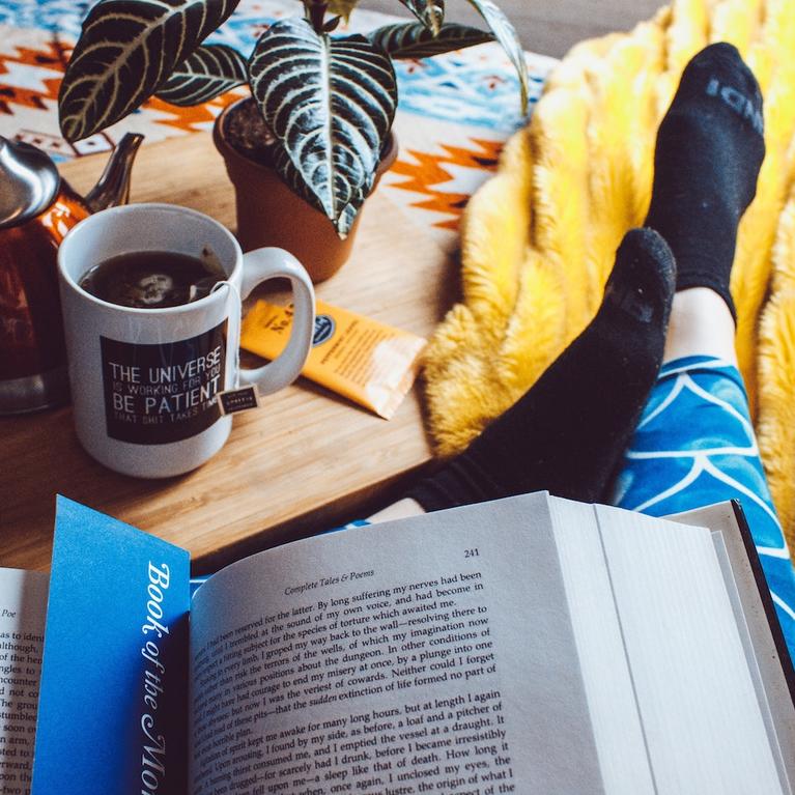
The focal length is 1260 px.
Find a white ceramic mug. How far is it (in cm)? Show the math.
Location: (166, 345)
Edges: (135, 474), (197, 213)
Size in pixels = √((197 − 135)² + (474 − 213)²) = 268 px
Physical size ≈ 12.3 cm
Distance = focal length × physical size ÷ size in pixels = 1260 × 12.3 ÷ 268 = 57.8 cm
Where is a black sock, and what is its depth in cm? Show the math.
Location: (574, 397)
Edges: (437, 509), (674, 266)
Size in pixels = √((674 − 437)² + (509 − 266)²) = 339 px
Physical size ≈ 19.3 cm
Distance = focal length × physical size ÷ size in pixels = 1260 × 19.3 ÷ 339 = 71.7 cm
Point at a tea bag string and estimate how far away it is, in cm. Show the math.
Location: (237, 321)
Edges: (228, 281), (239, 385)
Size in pixels = √((239 − 228)² + (385 − 281)²) = 105 px
Physical size ≈ 4.7 cm
Distance = focal length × physical size ÷ size in pixels = 1260 × 4.7 ÷ 105 = 56.4 cm
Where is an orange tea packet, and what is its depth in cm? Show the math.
Location: (342, 352)
Edges: (245, 319), (415, 377)
Size in pixels = √((415 − 245)² + (377 − 319)²) = 180 px
Physical size ≈ 9.9 cm
Distance = focal length × physical size ÷ size in pixels = 1260 × 9.9 ÷ 180 = 69.3 cm
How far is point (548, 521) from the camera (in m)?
0.520
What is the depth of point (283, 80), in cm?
58.3
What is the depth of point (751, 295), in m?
0.865
